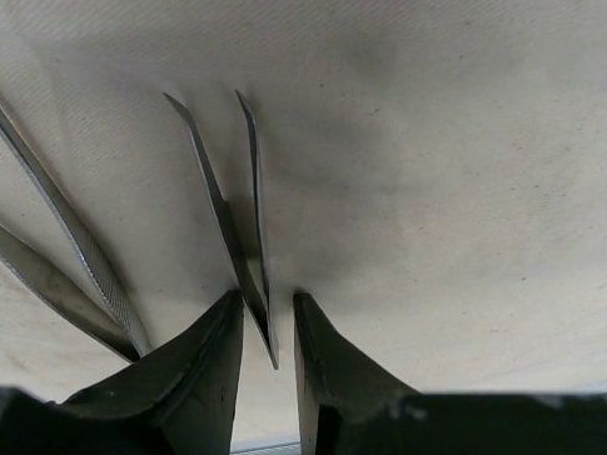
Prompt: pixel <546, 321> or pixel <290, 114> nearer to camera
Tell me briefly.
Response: pixel <290, 114>

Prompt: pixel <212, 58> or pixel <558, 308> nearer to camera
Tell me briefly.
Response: pixel <212, 58>

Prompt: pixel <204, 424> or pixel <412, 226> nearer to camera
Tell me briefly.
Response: pixel <204, 424>

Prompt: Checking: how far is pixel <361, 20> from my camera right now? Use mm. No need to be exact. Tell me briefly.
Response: Roughly 79 millimetres from the viewpoint.

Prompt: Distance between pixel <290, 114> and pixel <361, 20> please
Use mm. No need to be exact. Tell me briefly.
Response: It's about 20 millimetres.

